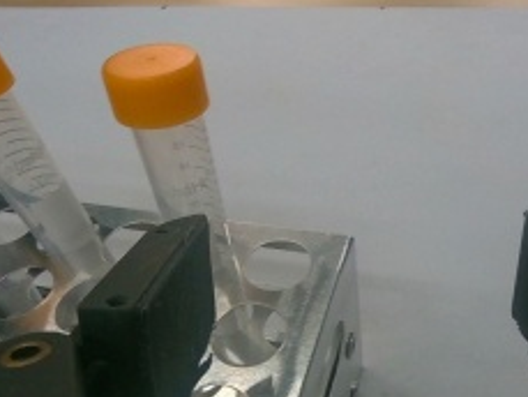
### Is the width of the orange cap at (151, 75) above 0.9 centimetres?
A. Yes
B. No
A. Yes

### distance camera the orange cap at (151, 75)
A. 5.3 centimetres
B. 10.5 centimetres
C. 20.5 centimetres
D. 40.3 centimetres
B. 10.5 centimetres

